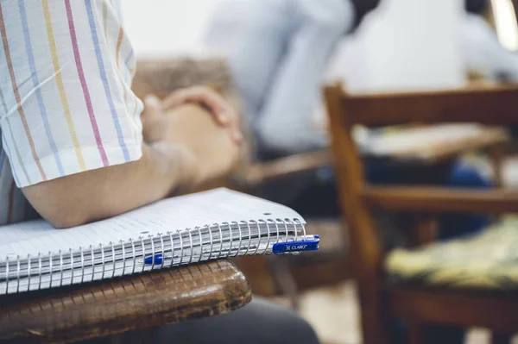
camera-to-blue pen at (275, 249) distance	0.713 meters
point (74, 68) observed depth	0.713 meters
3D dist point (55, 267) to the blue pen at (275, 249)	0.165 meters
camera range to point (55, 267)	0.669 meters
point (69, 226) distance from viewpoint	0.749 meters
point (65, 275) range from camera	0.669 meters
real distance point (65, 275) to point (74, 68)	0.160 meters
